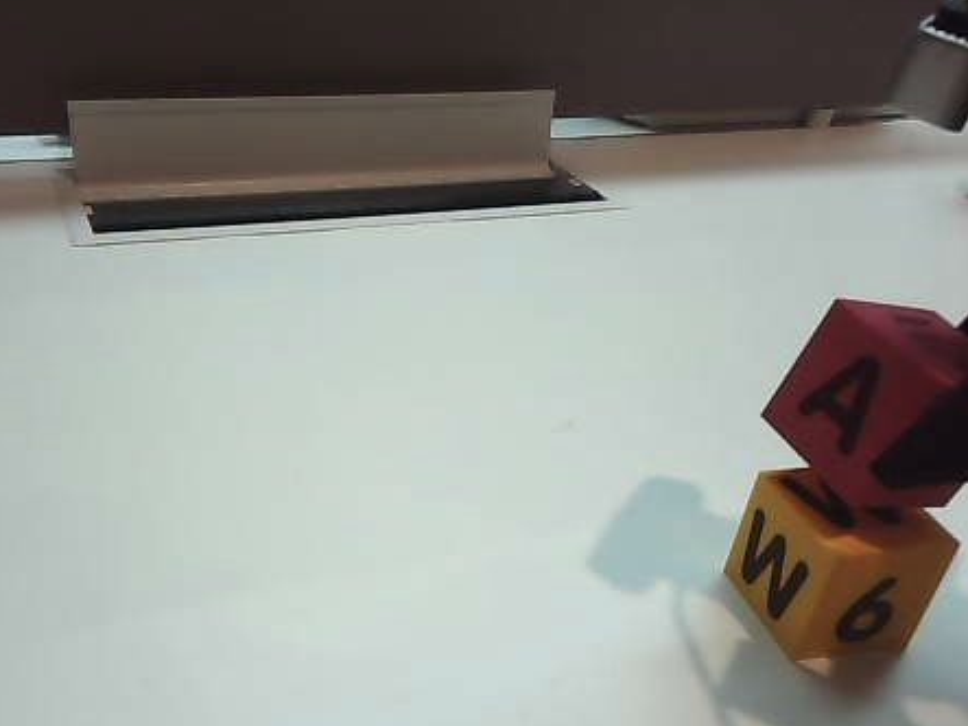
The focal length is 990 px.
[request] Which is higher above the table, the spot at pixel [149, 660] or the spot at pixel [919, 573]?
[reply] The spot at pixel [919, 573]
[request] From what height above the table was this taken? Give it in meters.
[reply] Approx. 0.255 metres
